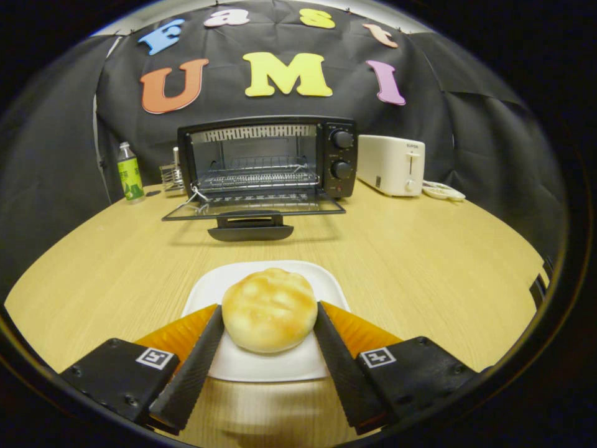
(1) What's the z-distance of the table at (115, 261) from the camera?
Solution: 0.200 metres
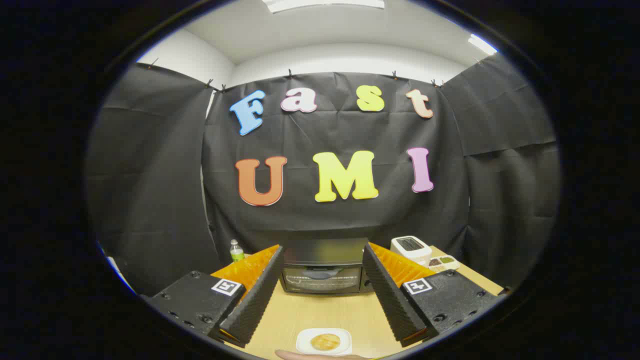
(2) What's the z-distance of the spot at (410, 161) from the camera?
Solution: 0.878 metres
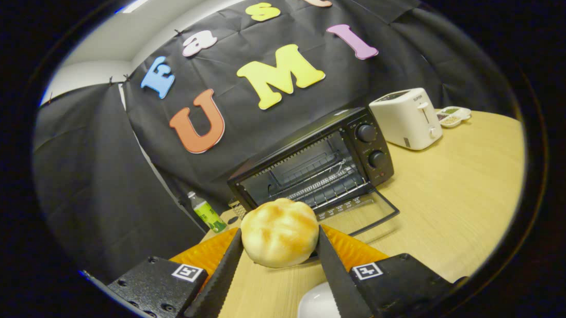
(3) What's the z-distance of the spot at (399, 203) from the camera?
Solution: 0.261 metres
